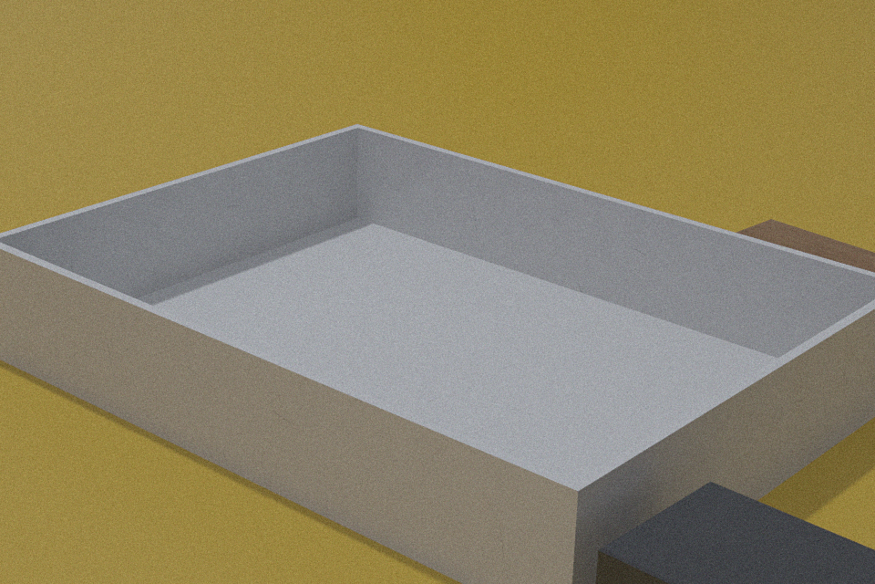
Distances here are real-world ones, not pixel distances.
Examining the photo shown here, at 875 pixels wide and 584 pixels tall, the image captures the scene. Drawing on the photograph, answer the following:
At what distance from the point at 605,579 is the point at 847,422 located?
0.18 metres

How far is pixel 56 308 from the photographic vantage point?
61.2 cm

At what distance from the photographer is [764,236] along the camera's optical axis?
70.7 centimetres

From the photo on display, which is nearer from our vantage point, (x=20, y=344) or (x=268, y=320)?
(x=20, y=344)

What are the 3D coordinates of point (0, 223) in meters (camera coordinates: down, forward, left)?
(-0.032, 0.784, 0.204)

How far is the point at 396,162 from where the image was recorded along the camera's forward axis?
2.512 feet

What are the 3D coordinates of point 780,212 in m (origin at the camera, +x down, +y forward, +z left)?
(-0.039, 0.824, -0.168)

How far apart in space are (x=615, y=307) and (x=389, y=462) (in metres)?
0.21

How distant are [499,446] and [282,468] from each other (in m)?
0.08

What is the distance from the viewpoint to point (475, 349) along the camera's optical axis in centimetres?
65.9

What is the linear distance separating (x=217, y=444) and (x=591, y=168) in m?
0.36

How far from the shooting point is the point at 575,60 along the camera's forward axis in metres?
1.08

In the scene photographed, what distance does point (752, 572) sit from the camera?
17.60 inches

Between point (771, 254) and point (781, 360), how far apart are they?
0.10m

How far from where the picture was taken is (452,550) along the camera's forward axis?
509 mm

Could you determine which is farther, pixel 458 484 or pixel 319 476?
pixel 319 476

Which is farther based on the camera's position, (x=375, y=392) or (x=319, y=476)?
(x=375, y=392)

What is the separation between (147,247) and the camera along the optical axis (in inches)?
27.36

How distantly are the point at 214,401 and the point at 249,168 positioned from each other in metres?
0.19

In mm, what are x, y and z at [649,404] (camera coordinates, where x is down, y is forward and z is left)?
(41, 619, -78)

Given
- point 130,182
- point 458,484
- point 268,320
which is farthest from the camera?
point 130,182

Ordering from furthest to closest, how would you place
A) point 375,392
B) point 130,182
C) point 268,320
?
point 130,182
point 268,320
point 375,392

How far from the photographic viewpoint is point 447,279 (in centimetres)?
72.5
